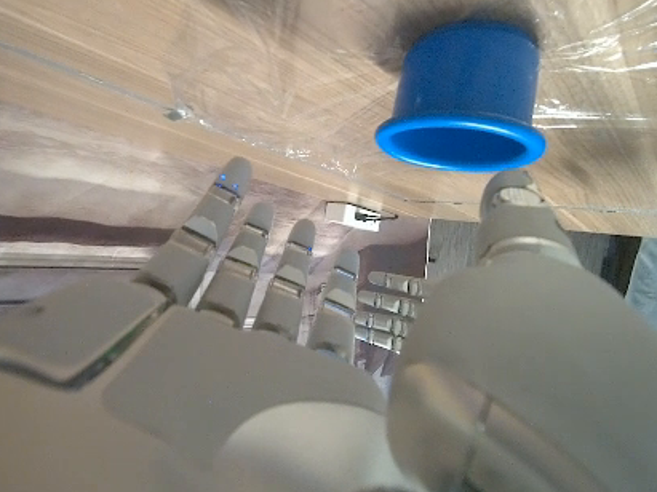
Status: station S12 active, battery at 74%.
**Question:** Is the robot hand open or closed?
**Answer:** Open, fingers extended

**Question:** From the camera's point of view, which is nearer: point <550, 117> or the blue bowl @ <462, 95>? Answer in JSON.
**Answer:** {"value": "blue bowl @ <462, 95>"}

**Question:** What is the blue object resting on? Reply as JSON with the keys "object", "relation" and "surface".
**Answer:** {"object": "blue object", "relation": "on", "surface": "wooden table covered with clear plastic"}

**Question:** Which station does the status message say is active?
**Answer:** The status message says station S12 is active.

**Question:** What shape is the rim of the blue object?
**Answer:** The rim of the blue object is round.

